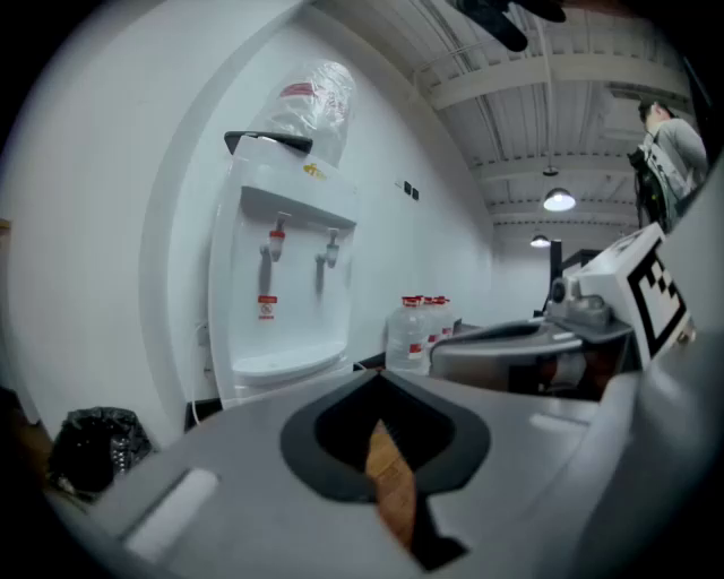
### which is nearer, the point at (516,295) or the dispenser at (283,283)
dispenser at (283,283)

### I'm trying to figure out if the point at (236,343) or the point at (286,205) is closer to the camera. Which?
point at (236,343)

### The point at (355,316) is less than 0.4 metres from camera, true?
no

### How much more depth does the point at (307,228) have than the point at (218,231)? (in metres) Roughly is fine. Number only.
0.13

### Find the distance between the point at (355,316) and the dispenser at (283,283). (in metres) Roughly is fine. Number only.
0.69

